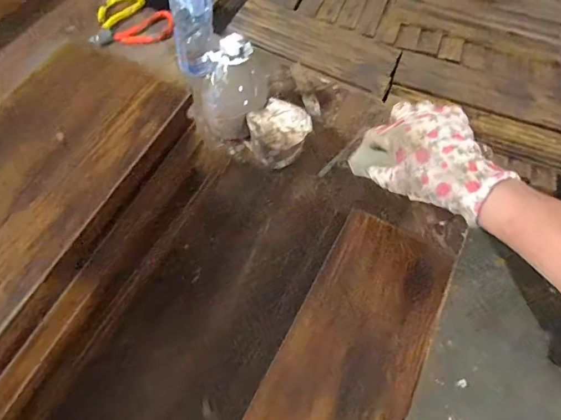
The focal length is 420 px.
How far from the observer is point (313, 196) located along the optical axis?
0.565m

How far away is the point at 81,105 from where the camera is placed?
0.991 ft

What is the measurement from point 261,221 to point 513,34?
54.03 inches

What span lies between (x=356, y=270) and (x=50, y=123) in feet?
1.004

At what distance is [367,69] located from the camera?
140.8cm

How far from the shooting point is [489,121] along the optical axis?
4.396 ft

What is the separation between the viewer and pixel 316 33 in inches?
56.91

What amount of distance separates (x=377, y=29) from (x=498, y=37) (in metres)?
0.415

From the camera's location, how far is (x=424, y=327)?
40.5cm

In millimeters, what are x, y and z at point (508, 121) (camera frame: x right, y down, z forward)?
(697, -271, 1318)

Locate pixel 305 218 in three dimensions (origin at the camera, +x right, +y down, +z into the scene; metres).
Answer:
(0.033, 0.011, 0.554)

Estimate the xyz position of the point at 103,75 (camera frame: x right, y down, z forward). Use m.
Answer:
(-0.136, -0.103, 0.316)

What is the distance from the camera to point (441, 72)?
1400mm

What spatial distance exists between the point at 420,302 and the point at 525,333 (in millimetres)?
1100

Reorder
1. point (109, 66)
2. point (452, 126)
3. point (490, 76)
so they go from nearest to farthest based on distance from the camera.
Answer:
point (109, 66) < point (452, 126) < point (490, 76)

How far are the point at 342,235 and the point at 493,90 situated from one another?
1.195 metres

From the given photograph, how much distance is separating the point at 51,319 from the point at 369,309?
279 mm

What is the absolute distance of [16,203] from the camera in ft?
0.876

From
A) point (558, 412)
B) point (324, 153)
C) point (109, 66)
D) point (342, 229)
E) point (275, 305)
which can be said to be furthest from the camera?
point (558, 412)

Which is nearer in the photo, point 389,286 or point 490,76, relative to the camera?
point 389,286

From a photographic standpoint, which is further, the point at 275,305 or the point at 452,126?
the point at 275,305

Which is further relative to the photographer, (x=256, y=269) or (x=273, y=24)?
(x=273, y=24)

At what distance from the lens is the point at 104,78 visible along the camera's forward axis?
0.314 meters
